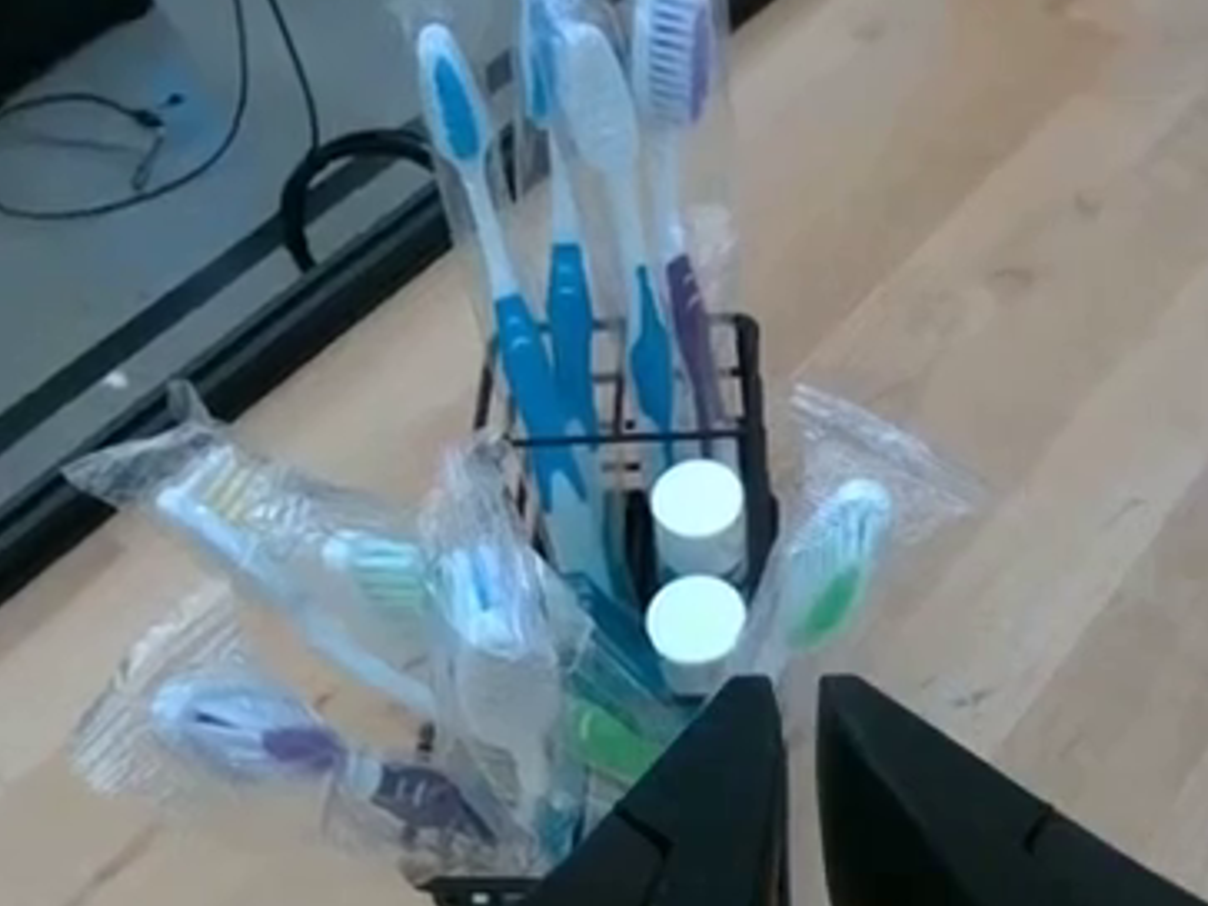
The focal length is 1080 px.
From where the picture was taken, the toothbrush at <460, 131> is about nine inches away.
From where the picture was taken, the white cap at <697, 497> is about ten inches away.
